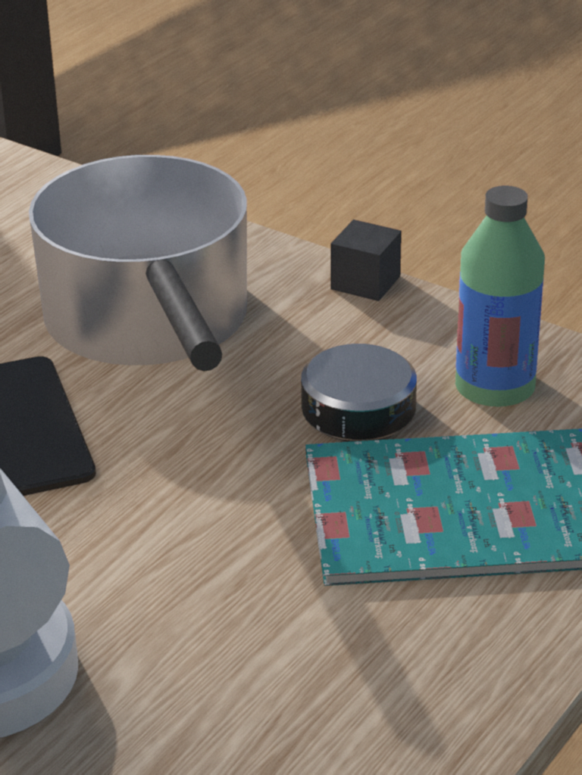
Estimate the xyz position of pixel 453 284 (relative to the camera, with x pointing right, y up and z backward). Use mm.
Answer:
(272, 172, -3039)

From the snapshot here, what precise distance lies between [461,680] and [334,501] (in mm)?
182

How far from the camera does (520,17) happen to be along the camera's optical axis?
3.942 metres

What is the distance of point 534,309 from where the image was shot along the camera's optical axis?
131.3 centimetres

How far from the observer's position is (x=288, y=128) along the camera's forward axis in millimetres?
3521

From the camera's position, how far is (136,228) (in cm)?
151.8

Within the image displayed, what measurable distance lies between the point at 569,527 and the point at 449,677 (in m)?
0.160

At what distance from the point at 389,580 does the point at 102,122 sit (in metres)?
2.489

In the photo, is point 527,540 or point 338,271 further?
point 338,271

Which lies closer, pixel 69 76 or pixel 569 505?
pixel 569 505

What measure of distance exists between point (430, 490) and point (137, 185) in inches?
16.02

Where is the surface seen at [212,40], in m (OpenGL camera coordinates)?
(-0.167, 0.740, -3.864)

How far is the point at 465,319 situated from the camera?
4.344 ft

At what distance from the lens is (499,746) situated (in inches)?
42.06

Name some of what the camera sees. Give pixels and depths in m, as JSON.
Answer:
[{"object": "bottle", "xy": [500, 304], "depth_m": 1.299}, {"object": "block", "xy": [365, 259], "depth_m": 1.457}]

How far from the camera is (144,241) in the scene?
5.005 feet

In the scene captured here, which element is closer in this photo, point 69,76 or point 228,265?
point 228,265

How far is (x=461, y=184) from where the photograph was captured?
10.913ft
